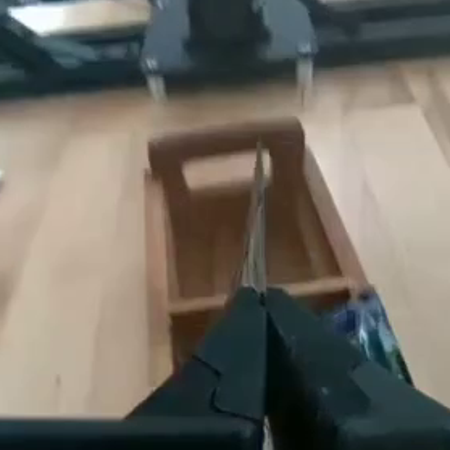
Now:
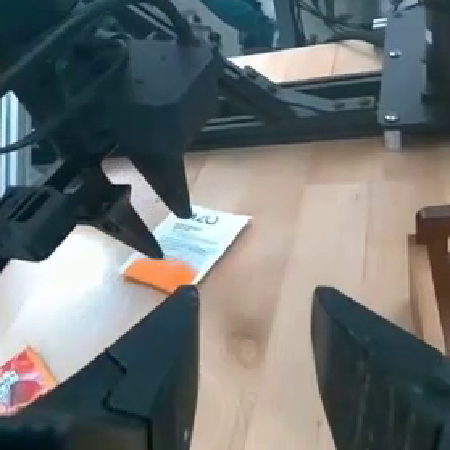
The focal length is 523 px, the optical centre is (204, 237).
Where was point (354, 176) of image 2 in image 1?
[117, 126]
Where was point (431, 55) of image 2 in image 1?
[191, 1]
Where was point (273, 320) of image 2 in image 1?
[17, 280]
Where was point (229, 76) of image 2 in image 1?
out of view
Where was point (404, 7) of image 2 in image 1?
out of view
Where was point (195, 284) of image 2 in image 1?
out of view
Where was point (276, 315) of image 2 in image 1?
[22, 274]
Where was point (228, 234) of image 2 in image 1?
out of view
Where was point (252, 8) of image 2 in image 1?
out of view
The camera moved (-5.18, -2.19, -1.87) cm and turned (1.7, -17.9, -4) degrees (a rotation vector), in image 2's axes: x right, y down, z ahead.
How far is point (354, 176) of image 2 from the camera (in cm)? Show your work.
Match in image 1: (117, 126)
Lens distortion: small
Without the rotation = (117, 126) rotated by (-1.7, 17.9, 4) degrees = (289, 142)
Parallax in x = 289 − 354 = -65 px
Pixels from centre = 289 − 204 = 85 px
Depth = (focal length × move right − pixels from centre × move ahead) / parallax = (523 × (-5.18) − 85 × (-1.87)) / (-65) = (-2709.14 − (-158.95)) / (-65) = -2550.19 / (-65) = 39.2 cm
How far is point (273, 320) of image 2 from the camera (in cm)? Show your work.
Match in image 1: (17, 280)
Lens distortion: small
Without the rotation = (17, 280) rotated by (-1.7, 17.9, 4) degrees = (185, 286)
Parallax in x = 185 − 273 = -88 px
Pixels from centre = 185 − 204 = -19 px
Depth = (focal length × move right − pixels from centre × move ahead) / parallax = (523 × (-5.18) − (-19) × (-1.87)) / (-88) = (-2709.14 − 35.53) / (-88) = -2744.67 / (-88) = 31.2 cm
